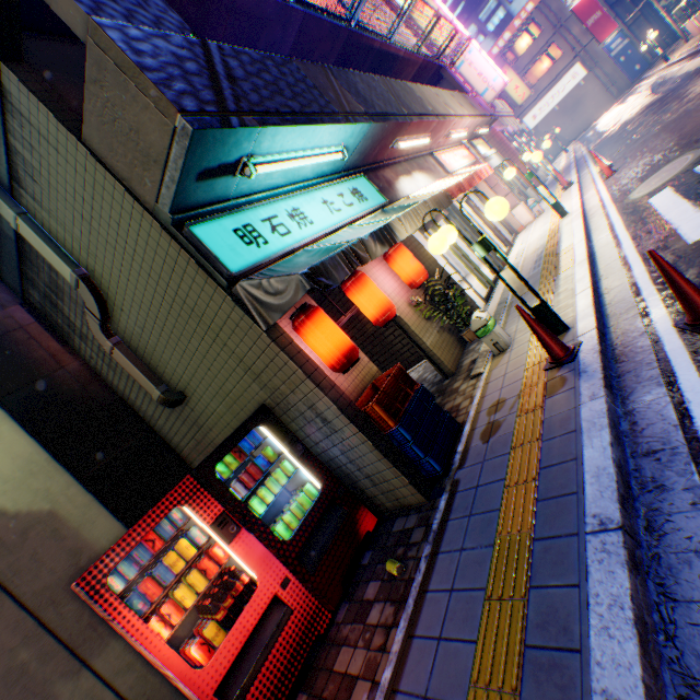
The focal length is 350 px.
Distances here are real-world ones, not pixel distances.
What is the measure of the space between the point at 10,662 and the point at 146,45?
214 inches

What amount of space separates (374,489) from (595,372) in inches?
108

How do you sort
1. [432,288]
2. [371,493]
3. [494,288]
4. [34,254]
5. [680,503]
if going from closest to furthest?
[680,503] → [371,493] → [34,254] → [432,288] → [494,288]

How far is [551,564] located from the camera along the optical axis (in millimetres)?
2291

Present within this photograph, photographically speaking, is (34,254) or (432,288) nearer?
(34,254)

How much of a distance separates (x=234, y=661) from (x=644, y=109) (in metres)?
24.3

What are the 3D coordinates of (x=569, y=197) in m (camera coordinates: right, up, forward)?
(7.56, 5.26, 12.06)

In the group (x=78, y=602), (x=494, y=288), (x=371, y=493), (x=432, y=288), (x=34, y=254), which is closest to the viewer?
(x=78, y=602)

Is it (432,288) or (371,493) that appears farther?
(432,288)

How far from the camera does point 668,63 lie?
888 inches

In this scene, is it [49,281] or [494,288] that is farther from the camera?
[494,288]

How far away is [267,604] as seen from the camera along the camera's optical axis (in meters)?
3.30

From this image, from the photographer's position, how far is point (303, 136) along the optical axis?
4.45m

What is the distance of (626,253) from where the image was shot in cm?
569

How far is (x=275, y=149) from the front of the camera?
4191 millimetres

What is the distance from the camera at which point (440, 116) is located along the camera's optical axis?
909 centimetres

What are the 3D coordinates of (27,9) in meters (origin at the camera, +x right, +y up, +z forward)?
(-3.75, 3.97, 4.07)

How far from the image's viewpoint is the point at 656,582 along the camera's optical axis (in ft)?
6.47

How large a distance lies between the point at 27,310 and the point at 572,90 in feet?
157

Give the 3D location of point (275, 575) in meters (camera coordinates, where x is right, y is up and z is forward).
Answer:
(-0.74, -2.23, 3.45)

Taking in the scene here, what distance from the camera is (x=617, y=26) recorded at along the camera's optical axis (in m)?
33.4

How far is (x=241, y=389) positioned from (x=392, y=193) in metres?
5.43

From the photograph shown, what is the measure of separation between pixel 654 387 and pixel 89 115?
5.93m
